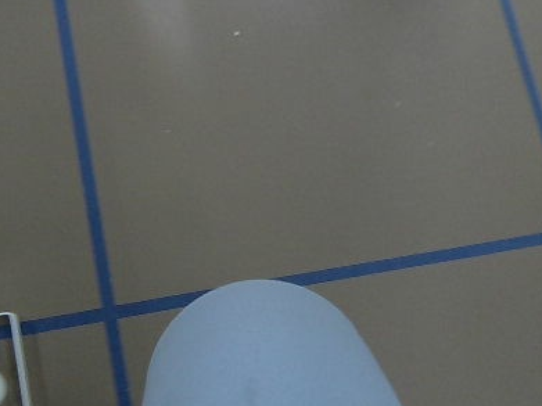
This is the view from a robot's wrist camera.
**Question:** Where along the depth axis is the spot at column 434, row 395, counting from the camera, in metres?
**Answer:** Approximately 0.52 metres.

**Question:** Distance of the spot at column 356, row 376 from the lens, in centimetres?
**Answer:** Approximately 17 centimetres.

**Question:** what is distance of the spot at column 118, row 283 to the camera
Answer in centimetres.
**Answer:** Approximately 49 centimetres.

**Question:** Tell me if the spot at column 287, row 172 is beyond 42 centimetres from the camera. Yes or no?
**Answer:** Yes.

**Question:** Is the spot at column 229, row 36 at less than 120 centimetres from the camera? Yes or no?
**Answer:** Yes.

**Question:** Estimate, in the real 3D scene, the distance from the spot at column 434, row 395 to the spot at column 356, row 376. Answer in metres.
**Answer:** Approximately 0.39 metres.

